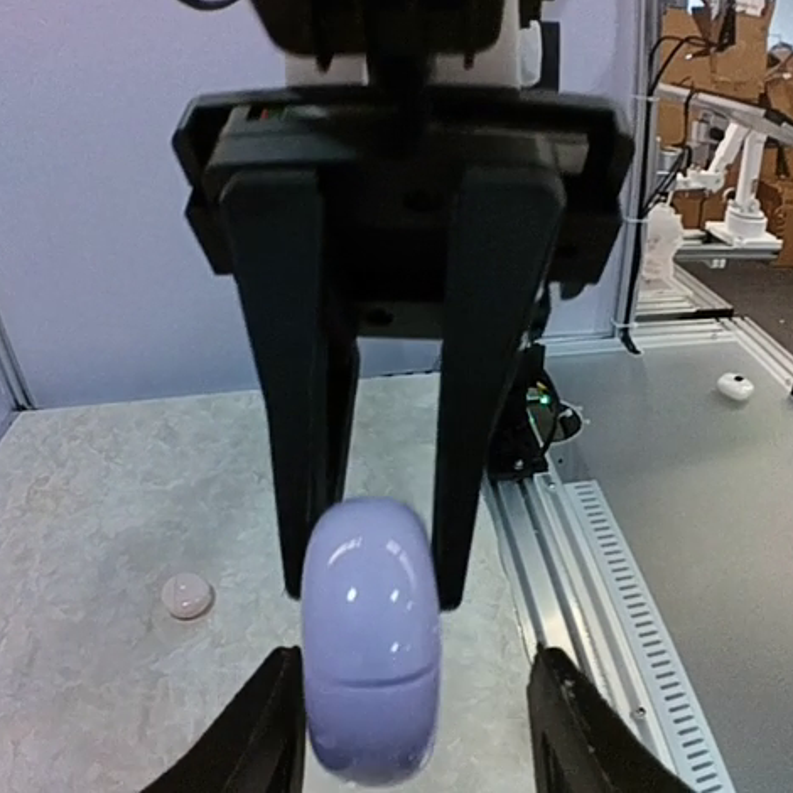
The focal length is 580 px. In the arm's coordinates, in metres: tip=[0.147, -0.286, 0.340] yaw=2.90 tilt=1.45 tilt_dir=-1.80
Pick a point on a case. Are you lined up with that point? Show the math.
Case: pixel (370, 650)
Going straight down, the gripper lands at: (416, 677)
Error right in the image ≈ -0.006 m
Error up in the image ≈ -0.011 m, ignoring height (the point only appears above the landing spot because of the viewpoint)
Image right, in the arm's axes = (cos(yaw), sin(yaw)) = (cos(2.90), sin(2.90)) = (-0.971, 0.239)
Image up, in the arm's axes = (-sin(yaw), cos(yaw)) = (-0.239, -0.971)
Move = error right × image right + error up × image up = -0.006 × (-0.971, 0.239) + (-0.011) × (-0.239, -0.971) = (0.008, 0.009) m
Target = tip + move = (0.147, -0.286) + (0.008, 0.009) = (0.155, -0.277) m
Distance to move = √(0.008² + 0.009²) = 0.012 m
Lined up (within 0.02 m)? 0.012 < 0.02, so yes
